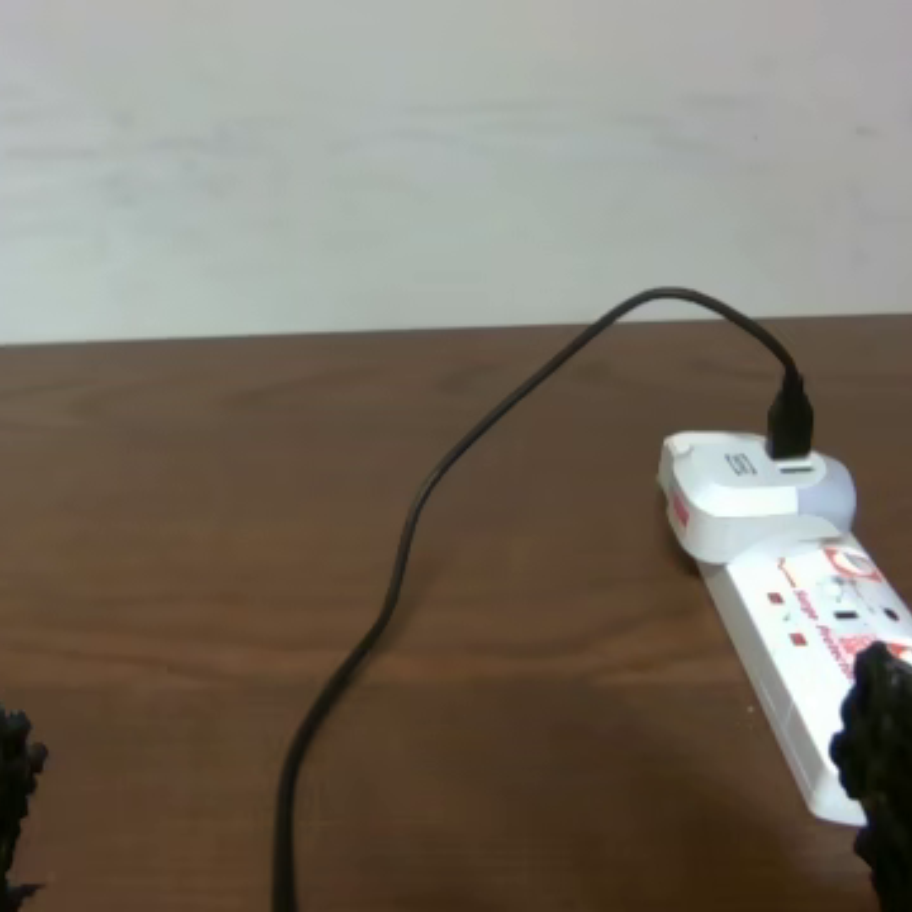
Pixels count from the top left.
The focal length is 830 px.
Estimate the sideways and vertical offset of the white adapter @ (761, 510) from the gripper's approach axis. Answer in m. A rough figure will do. 0.14 right; 0.08 down
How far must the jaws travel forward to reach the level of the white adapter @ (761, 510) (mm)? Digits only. 214
